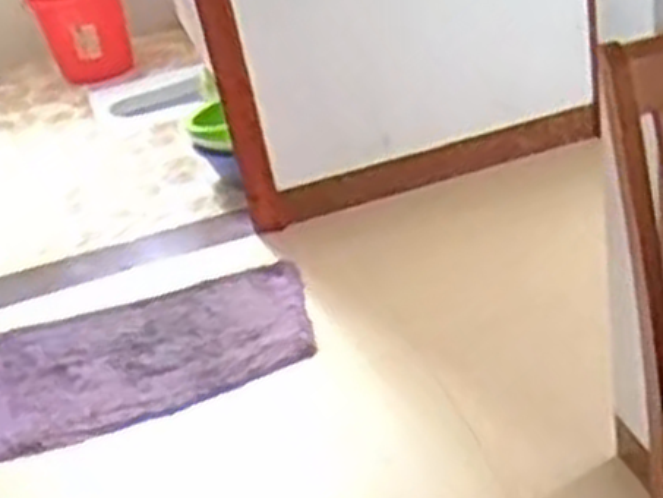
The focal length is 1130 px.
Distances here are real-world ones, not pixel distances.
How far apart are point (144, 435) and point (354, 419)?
424 mm

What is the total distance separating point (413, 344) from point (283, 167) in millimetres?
629

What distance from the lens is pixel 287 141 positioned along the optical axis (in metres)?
2.790

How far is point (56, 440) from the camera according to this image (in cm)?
234.6

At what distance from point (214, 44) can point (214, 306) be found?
0.603 meters

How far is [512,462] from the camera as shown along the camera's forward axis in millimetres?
2177

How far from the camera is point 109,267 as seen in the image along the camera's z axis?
290.2 centimetres

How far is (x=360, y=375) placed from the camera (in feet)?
7.823

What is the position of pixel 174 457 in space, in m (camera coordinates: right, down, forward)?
(-0.311, 0.423, 2.328)

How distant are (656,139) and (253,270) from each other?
1.579 metres

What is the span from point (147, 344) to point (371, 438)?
0.576 m

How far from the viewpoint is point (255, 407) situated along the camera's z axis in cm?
235.5

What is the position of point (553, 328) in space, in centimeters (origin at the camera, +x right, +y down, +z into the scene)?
(45.7, 16.4, 228.3)

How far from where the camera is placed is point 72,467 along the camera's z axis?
2.330 metres

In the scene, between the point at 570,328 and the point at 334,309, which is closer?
the point at 570,328

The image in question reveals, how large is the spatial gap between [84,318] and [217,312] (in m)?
0.329

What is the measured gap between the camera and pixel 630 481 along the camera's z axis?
6.641 feet

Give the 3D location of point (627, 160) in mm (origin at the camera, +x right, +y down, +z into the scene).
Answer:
(376, -113, 1412)

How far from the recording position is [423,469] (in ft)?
7.380
